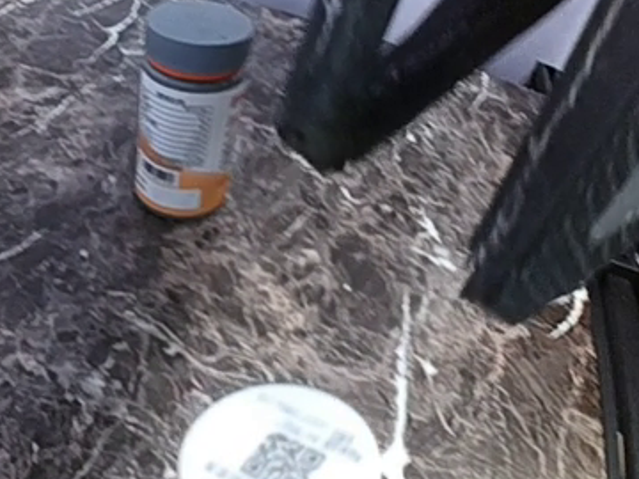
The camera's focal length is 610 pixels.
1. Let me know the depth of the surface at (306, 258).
32.8 cm
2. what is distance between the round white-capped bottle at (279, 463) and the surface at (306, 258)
25.7 cm
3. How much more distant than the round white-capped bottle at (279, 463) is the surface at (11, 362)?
16.7 cm
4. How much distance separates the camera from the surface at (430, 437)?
26.5 cm
